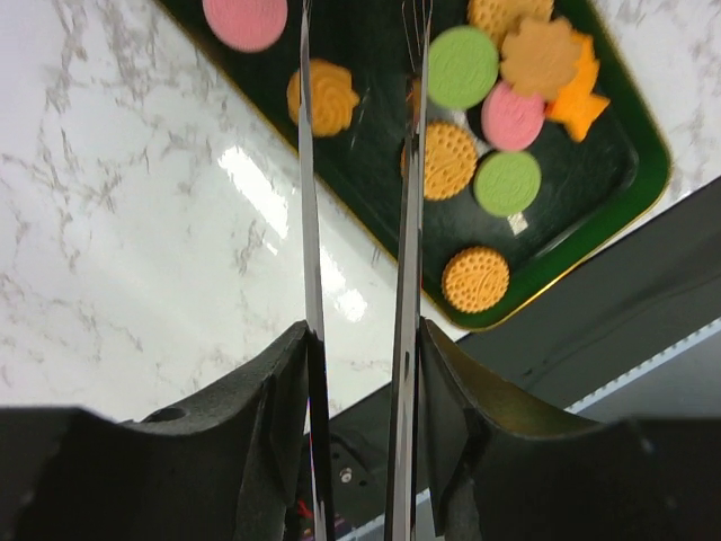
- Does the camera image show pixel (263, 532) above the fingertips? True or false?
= False
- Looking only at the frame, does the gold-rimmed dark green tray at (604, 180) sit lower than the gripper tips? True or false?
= False
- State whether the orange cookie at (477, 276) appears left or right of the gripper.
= right
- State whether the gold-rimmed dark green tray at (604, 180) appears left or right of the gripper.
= right
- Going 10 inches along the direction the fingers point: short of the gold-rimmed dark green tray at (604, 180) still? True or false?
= False
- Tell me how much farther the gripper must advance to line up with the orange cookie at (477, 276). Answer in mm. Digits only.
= 114
